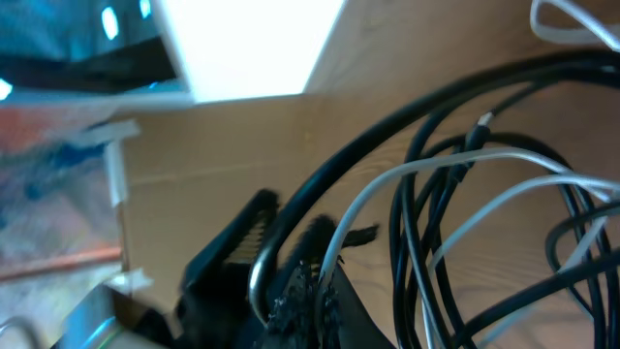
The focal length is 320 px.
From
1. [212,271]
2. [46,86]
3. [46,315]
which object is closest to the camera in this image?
[212,271]

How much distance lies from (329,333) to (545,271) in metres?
0.325

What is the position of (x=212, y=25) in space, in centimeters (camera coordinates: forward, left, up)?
(66.2, 20.0, 31.1)

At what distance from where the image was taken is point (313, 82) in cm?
92.3

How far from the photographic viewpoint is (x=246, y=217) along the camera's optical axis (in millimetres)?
211

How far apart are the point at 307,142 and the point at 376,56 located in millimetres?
544

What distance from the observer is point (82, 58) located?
778mm

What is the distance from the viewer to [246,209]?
0.700 feet

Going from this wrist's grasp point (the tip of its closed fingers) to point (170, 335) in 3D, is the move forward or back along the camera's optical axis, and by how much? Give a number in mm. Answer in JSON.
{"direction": "forward", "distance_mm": 65}

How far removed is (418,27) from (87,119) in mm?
961

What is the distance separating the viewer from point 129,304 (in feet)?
0.507

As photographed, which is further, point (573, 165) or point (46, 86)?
point (46, 86)

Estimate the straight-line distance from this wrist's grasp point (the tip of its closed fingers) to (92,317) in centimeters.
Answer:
10.6

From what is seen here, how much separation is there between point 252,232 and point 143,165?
2.827 ft

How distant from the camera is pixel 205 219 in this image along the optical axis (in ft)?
3.110

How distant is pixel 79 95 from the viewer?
94.1 cm

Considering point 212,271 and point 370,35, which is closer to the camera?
point 212,271

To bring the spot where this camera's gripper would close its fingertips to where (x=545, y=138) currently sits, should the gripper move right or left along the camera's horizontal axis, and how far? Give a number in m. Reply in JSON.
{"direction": "right", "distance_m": 0.210}

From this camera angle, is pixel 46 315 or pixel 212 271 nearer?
pixel 212 271

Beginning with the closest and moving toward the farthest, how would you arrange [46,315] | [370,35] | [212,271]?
[212,271] → [370,35] → [46,315]

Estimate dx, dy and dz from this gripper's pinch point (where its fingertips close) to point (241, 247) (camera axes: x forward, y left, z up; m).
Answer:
(0.117, 0.044, -0.016)

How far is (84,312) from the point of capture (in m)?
0.140

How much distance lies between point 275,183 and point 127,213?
44.3 centimetres

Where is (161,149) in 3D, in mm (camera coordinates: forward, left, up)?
(960, 447, 70)

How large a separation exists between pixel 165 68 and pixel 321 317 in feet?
3.143

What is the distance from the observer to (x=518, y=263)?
1.048 feet

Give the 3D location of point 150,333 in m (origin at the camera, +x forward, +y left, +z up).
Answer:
(0.148, 0.074, -0.076)
